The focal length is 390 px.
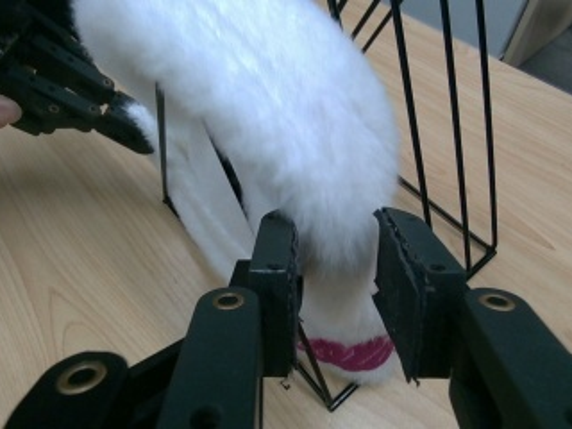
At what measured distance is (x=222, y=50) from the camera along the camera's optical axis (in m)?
0.098

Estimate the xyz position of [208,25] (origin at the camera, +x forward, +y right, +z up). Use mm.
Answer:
(102, -20, 49)

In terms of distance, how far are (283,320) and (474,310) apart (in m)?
0.035

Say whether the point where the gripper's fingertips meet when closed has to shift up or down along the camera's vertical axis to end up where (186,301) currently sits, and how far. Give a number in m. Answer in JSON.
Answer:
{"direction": "down", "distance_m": 0.050}

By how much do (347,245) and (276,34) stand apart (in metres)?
0.074

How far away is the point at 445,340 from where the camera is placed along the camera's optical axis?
0.075 metres

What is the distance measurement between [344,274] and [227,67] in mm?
66

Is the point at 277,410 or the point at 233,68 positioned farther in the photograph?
the point at 277,410

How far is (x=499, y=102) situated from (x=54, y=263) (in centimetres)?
40.8

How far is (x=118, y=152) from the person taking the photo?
340mm

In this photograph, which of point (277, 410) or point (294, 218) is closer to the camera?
point (294, 218)

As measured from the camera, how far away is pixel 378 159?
0.397 feet

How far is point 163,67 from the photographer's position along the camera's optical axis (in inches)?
3.84

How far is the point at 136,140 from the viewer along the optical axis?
26.0 cm

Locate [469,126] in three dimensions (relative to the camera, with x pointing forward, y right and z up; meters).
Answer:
(0.350, 0.170, 0.082)

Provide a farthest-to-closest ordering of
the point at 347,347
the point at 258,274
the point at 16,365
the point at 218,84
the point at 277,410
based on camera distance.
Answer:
the point at 16,365 > the point at 277,410 > the point at 347,347 > the point at 218,84 > the point at 258,274

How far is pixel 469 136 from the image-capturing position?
13.44 inches

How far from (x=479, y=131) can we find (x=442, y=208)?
104mm

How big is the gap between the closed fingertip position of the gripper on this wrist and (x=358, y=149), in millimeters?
27

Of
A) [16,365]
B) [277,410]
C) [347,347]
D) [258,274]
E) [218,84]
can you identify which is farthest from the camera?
[16,365]

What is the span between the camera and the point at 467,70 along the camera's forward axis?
15.79 inches

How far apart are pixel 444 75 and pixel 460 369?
0.392m

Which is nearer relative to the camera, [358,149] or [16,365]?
[358,149]

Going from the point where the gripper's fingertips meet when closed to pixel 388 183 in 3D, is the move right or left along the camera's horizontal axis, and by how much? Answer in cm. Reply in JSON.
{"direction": "right", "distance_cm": 1.9}

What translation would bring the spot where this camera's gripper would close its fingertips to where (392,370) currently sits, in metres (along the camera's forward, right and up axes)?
(0.107, 0.047, -0.083)

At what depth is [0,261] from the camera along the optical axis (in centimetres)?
27.8

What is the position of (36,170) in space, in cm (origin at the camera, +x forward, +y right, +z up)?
(33.0, -20.6, 3.6)
